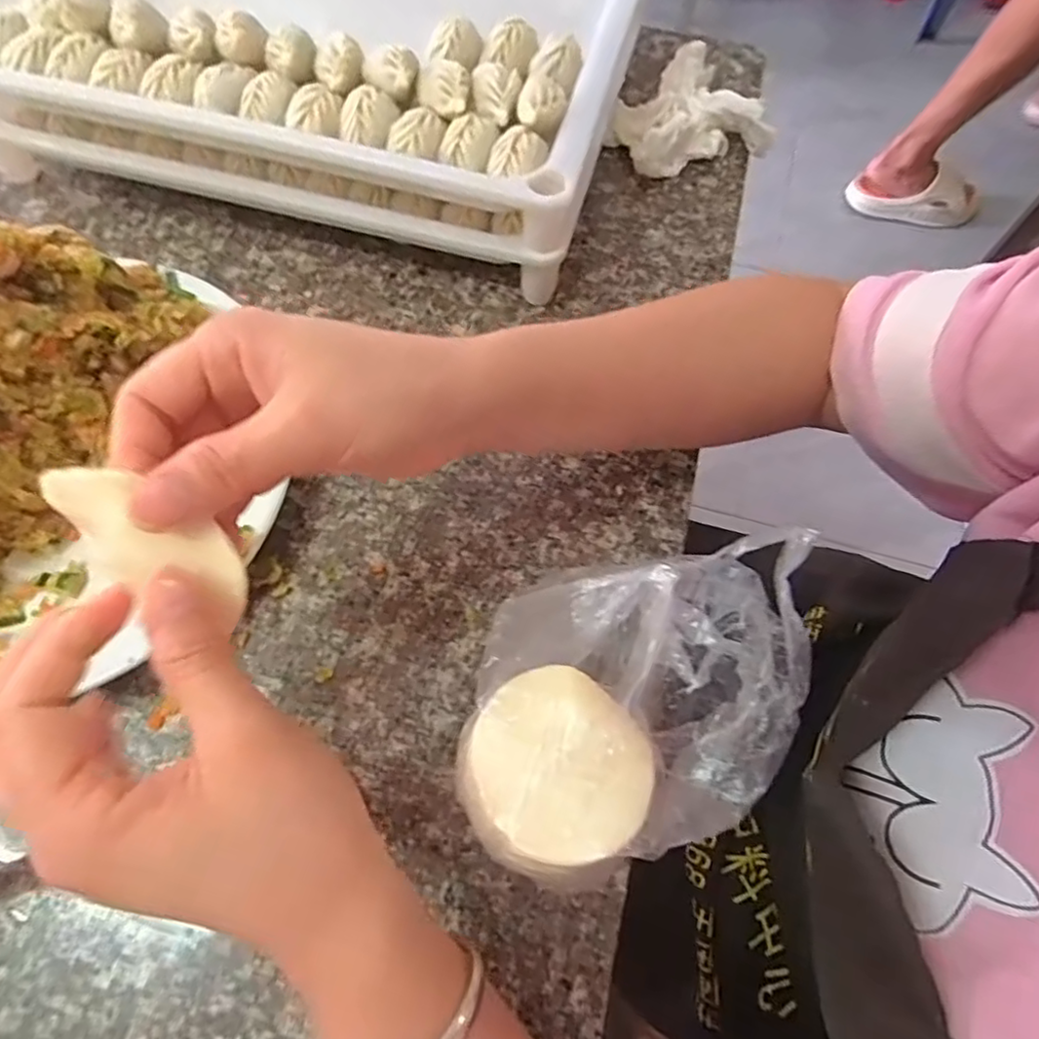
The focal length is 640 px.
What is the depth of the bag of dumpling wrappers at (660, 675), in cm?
27.4
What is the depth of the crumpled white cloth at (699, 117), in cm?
43.9
